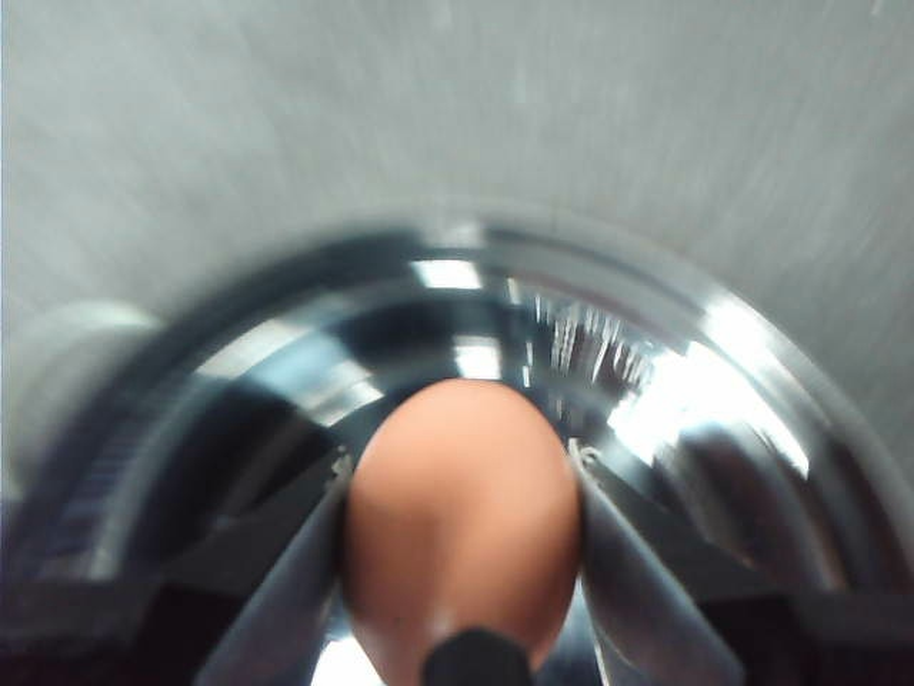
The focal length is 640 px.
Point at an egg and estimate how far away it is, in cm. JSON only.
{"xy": [461, 532], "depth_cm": 10.2}
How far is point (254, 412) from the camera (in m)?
0.202
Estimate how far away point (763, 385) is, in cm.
16.4
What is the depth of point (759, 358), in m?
0.167
